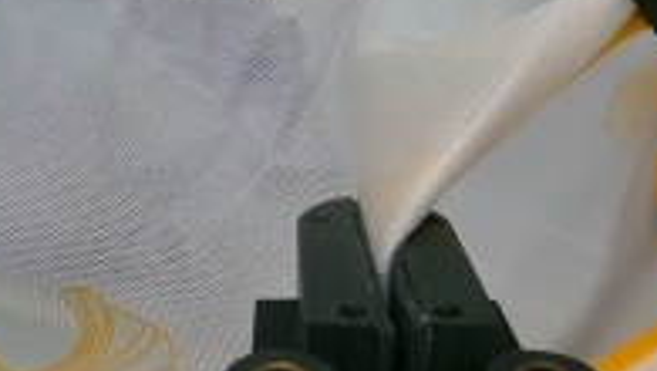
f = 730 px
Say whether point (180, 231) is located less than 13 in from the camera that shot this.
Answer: yes
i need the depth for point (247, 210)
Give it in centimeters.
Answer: 19.0 cm
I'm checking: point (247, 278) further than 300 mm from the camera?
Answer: no
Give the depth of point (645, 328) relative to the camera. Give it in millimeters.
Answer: 170 mm
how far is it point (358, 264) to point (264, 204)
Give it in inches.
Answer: 4.1 in
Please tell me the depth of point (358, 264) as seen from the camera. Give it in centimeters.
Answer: 9.1 cm
